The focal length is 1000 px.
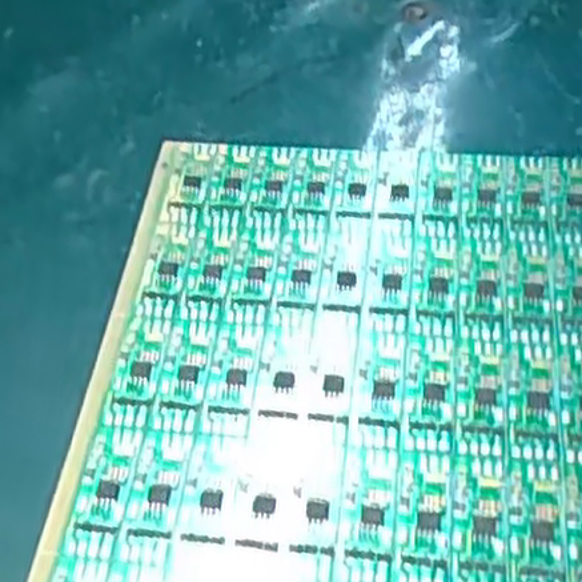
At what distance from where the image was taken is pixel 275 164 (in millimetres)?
292

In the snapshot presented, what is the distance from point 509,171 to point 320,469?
4.20 inches

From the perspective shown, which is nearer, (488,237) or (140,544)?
(140,544)

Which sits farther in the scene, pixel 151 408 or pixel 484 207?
pixel 484 207

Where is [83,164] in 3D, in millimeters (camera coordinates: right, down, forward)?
(-63, -38, 299)

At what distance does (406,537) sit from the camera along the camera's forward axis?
21.8 centimetres

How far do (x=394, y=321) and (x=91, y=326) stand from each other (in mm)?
79

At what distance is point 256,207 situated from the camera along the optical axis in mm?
281

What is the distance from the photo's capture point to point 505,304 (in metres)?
0.255

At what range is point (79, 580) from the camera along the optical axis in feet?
0.714

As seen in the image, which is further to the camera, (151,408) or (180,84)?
(180,84)

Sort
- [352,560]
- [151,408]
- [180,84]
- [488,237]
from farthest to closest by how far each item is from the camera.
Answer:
1. [180,84]
2. [488,237]
3. [151,408]
4. [352,560]

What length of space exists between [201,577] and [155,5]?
0.673ft

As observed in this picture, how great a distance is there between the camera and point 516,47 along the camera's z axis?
1.059 ft

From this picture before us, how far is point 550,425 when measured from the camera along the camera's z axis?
232 millimetres

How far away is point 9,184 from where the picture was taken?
0.975ft

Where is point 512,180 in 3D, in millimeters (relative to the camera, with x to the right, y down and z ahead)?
(62, -31, 280)

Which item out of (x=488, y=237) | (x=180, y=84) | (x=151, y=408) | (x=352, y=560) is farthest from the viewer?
(x=180, y=84)

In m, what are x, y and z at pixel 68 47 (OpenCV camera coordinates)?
(-0.075, -0.083, 0.333)

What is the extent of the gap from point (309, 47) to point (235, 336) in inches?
4.71

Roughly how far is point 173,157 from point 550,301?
11.7cm

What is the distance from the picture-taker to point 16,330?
0.862ft

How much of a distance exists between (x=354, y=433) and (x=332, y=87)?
125 millimetres
